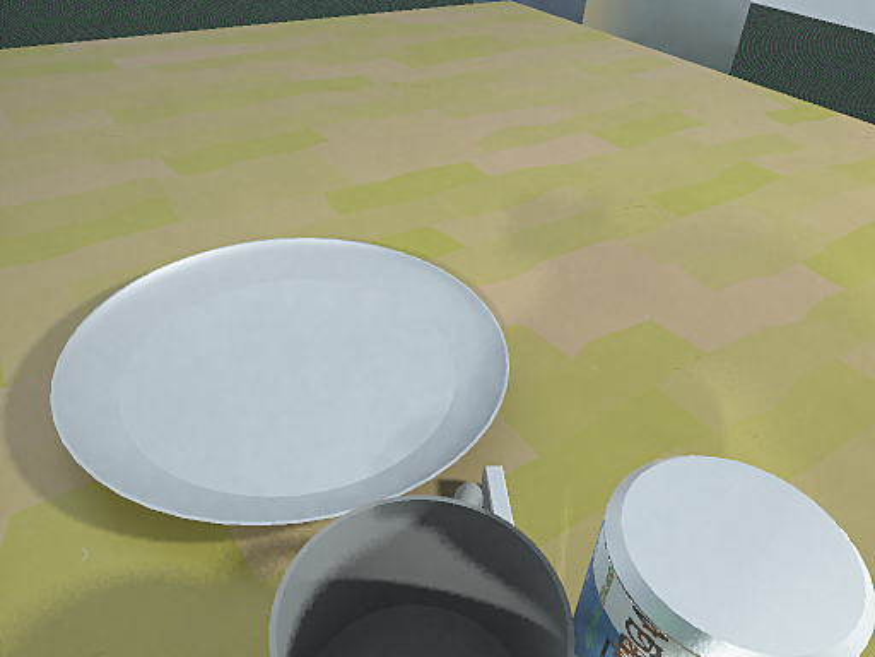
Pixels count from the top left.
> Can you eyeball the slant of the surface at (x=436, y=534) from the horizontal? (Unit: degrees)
~90 degrees
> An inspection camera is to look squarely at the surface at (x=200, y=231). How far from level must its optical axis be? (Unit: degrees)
~90 degrees
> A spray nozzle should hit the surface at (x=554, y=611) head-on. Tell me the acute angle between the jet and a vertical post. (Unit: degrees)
~89 degrees
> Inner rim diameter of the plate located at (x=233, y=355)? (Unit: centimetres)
~24.8cm
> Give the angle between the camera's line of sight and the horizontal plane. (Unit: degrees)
~37 degrees
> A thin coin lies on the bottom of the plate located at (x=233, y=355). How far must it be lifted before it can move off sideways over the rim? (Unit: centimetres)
~1.7cm
